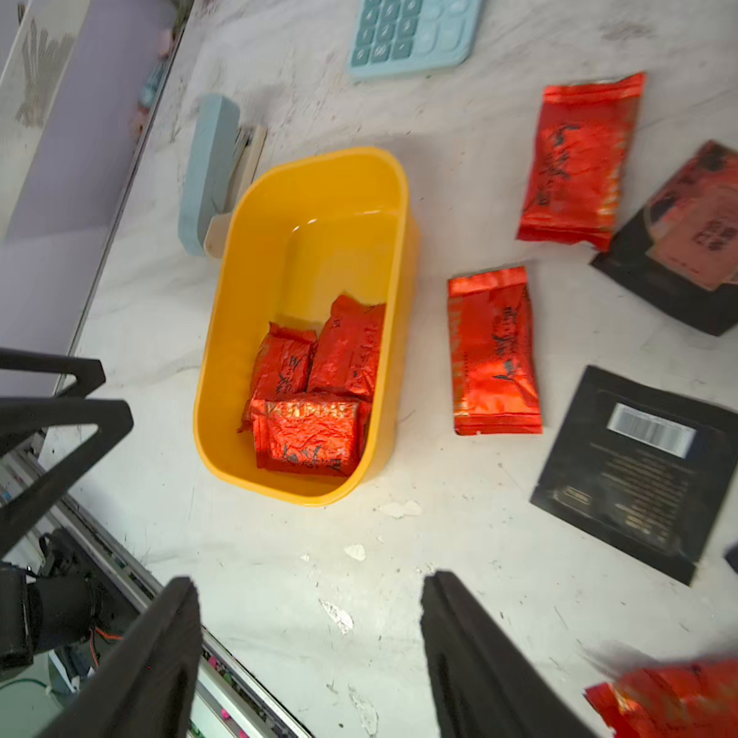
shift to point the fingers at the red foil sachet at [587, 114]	right: 17 centimeters, up: 10 centimeters
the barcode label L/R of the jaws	right
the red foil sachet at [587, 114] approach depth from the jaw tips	23 centimeters
